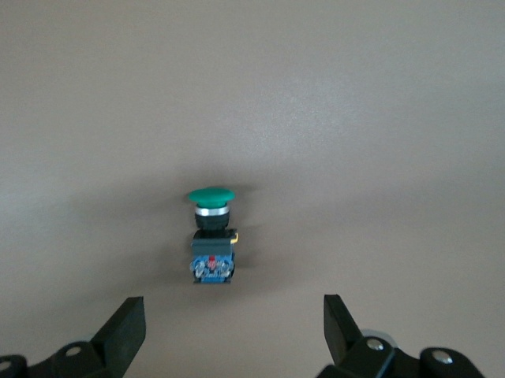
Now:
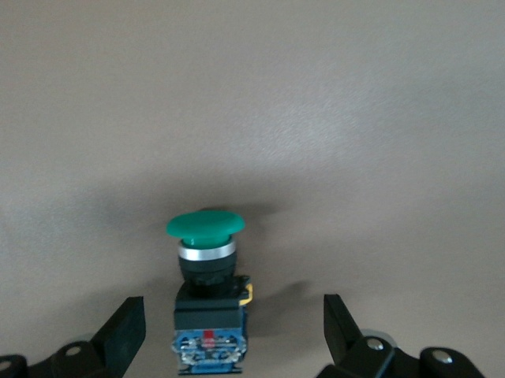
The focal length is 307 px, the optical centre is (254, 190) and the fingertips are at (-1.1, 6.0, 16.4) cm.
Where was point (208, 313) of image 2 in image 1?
[212, 247]
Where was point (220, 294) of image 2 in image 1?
[219, 235]
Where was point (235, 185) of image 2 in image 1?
[229, 172]
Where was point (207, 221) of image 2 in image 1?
[212, 193]
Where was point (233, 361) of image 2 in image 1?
[225, 276]
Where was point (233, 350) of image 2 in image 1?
[226, 268]
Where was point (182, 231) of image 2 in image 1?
[198, 198]
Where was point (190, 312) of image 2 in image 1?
[201, 246]
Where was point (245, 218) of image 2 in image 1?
[235, 192]
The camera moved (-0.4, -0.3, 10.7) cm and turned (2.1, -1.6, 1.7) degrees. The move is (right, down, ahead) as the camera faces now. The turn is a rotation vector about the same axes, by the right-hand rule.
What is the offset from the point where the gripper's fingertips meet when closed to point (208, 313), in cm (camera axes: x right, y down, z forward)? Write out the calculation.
Match in image 1: (212, 247)
Lens distortion: small
Corrected for the turn = (212, 247) rotated by (-2.1, 1.6, -1.7) degrees = (222, 260)
Disparity in y = 260 - 313 = -53 px
Pixels from centre = 260 - 190 = 70 px
Depth = (focal length * move down - pixels from centre * move ahead) / disparity = (307 * (-0.3) - 70 * 10.7) / (-53) = (-92.1 - 749) / (-53) = -841.1 / (-53) = 15.9 cm
Right of the camera = (x - centre x) * depth / focal length = (208 - 254) * 15.9 / 307 = -2.4 cm
Down from the camera = (y - centre y) * depth / focal length = (313 - 190) * 15.9 / 307 = 6.4 cm
Offset = (right, down, depth) - fingertips = (-2.4, 6.4, 15.9) - (-1.1, 6.0, 16.4) = (-1.3, 0.4, -0.5) cm
Would the fingertips close on that exact spot? yes
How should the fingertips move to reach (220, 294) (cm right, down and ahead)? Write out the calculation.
Match in image 1: (219, 235)
Lens distortion: small
Corrected for the turn = (219, 235) rotated by (-2.1, 1.6, -1.7) degrees = (229, 247)
Disparity in y = 247 - 294 = -47 px
Pixels from centre = 247 - 190 = 57 px
Depth = (focal length * move down - pixels from centre * move ahead) / disparity = (307 * (-0.3) - 57 * 10.7) / (-47) = (-92.1 - 609.9) / (-47) = -702 / (-47) = 14.9 cm
Right of the camera = (x - centre x) * depth / focal length = (220 - 254) * 14.9 / 307 = -1.7 cm
Down from the camera = (y - centre y) * depth / focal length = (294 - 190) * 14.9 / 307 = 5.0 cm
Offset = (right, down, depth) - fingertips = (-1.7, 5.0, 14.9) - (-1.1, 6.0, 16.4) = (-0.6, -1.0, -1.5) cm
Would the fingertips close on that exact spot? maybe
